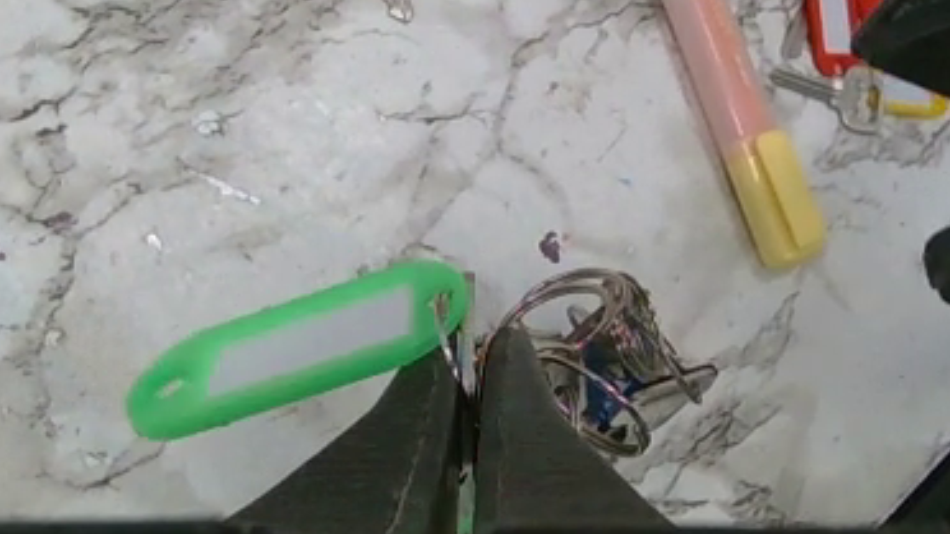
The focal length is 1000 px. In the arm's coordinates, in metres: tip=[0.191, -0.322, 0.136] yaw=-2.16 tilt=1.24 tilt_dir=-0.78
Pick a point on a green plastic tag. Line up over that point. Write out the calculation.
Green plastic tag: pixel (358, 328)
Where the gripper would land: (265, 434)
Offset right in the image ≈ -0.022 m, after correcting for the viewing angle (in raw pixels, the point is right of the landing spot)
Offset up in the image ≈ 0.000 m
Image right, in the arm's axes = (cos(yaw), sin(yaw)) = (cos(-2.16), sin(-2.16)) = (-0.556, -0.831)
Image up, in the arm's axes = (-sin(yaw), cos(yaw)) = (0.831, -0.556)
Move = offset right × image right + offset up × image up = -0.022 × (-0.556, -0.831) + 0.000 × (0.831, -0.556) = (0.012, 0.018) m
Goal = tip + move = (0.191, -0.322) + (0.012, 0.018) = (0.203, -0.304) m
Length of the move = √(0.012² + 0.018²) = 0.022 m
Lined up before moving (within 0.02 m)? 0.022 ≥ 0.02, so no
